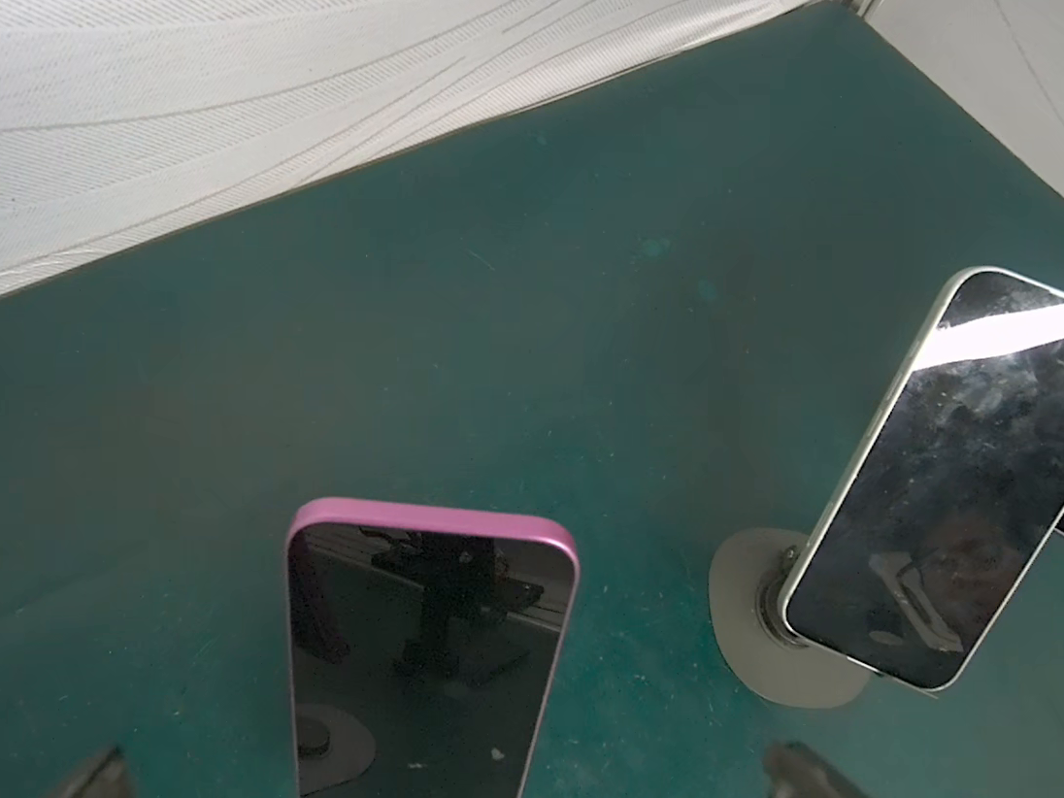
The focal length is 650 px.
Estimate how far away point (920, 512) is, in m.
0.245
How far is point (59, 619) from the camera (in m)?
0.296
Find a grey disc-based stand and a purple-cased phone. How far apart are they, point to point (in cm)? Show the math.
Grey disc-based stand: pixel (792, 675), depth: about 31.4 cm
Purple-cased phone: pixel (430, 598), depth: about 16.1 cm
Gap across the image: about 18.5 cm
Depth gap = 31.4 - 16.1 = 15.3 cm
Straight-line distance = sqrt(gap across the image^2 + depth gap^2) = sqrt(18.5^2 + 15.3^2) = 24.0 cm
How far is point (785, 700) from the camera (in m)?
0.309
